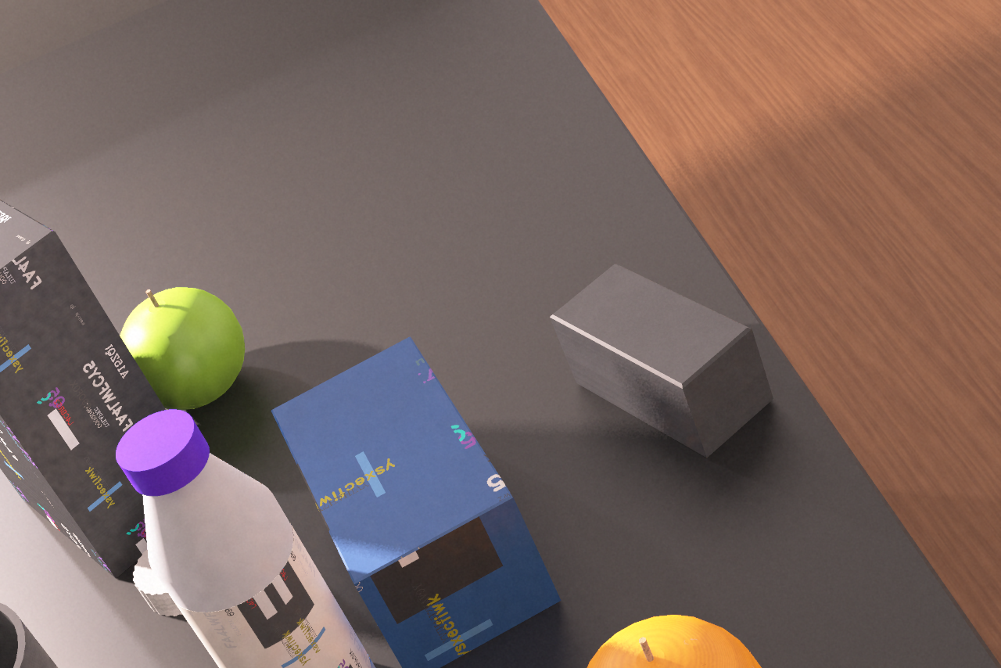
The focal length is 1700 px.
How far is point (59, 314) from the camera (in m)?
0.732
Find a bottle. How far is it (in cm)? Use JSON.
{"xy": [231, 555], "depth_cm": 60.6}
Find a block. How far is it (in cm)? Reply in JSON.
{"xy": [663, 358], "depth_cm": 71.9}
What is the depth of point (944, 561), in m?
1.522
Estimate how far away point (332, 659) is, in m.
0.653
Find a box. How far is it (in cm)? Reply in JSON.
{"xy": [415, 508], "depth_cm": 66.9}
